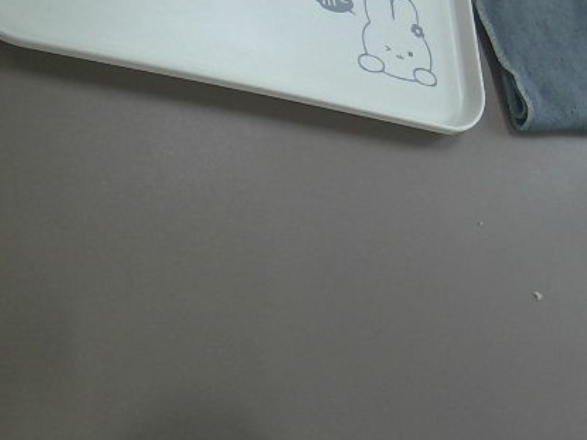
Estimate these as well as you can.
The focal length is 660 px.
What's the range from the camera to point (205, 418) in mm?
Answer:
288 millimeters
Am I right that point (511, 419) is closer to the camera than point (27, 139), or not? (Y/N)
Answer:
N
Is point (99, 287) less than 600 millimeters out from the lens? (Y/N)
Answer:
Y
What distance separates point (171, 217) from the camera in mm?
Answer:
310 millimeters
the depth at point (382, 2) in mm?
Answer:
419 millimeters
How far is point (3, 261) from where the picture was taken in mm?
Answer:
270 millimeters
